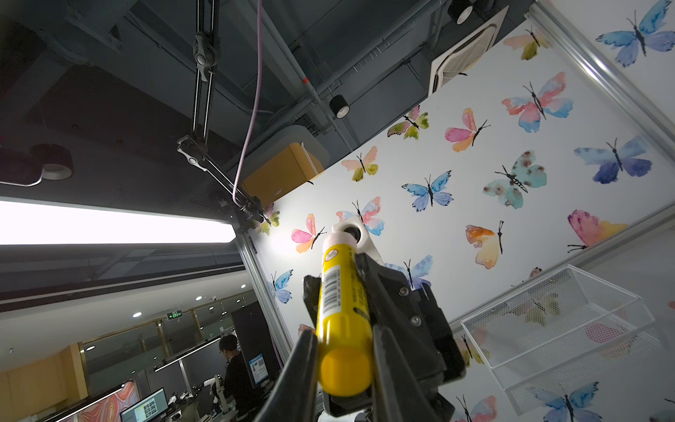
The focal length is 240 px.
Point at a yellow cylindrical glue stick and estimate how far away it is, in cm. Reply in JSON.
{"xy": [343, 327], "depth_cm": 9.4}
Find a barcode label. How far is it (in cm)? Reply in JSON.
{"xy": [331, 295], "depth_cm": 11.2}
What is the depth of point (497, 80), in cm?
64.8
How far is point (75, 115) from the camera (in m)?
1.889
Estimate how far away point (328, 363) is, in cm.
8.9
